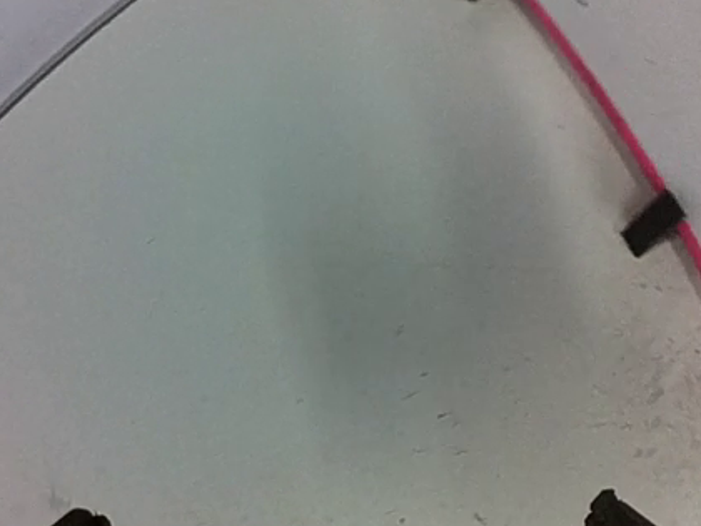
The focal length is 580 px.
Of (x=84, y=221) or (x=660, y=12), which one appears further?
(x=84, y=221)

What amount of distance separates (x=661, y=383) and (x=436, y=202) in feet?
0.431

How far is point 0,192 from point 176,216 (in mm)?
232

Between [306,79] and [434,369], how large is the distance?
0.177 meters

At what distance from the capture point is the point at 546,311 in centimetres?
23.7

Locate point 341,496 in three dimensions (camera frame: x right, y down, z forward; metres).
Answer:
(-0.004, 0.112, 0.259)

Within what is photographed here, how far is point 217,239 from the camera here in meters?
0.320

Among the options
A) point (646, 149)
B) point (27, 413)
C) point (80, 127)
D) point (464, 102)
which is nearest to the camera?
point (646, 149)

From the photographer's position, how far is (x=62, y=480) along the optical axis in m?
0.343

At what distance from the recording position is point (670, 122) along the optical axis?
227 millimetres

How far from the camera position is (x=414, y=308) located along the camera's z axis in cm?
26.3

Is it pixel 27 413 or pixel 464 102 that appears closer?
pixel 464 102

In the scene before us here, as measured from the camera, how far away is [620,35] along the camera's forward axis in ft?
0.801

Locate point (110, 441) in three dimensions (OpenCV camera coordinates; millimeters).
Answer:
(-150, 112, 328)

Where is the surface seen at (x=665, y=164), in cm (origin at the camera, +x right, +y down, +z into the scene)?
(13.9, -4.3, 22.5)

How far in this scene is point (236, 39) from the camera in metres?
0.349

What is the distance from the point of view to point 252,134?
1.067 feet

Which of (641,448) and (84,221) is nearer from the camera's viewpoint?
(641,448)

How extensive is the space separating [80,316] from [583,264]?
0.312m

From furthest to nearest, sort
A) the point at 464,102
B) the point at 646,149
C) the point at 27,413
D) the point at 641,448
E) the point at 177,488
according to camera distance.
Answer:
the point at 27,413, the point at 177,488, the point at 464,102, the point at 646,149, the point at 641,448

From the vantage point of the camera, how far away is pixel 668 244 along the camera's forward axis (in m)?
0.220

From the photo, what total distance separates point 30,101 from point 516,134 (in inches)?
16.80

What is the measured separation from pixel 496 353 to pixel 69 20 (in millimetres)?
452
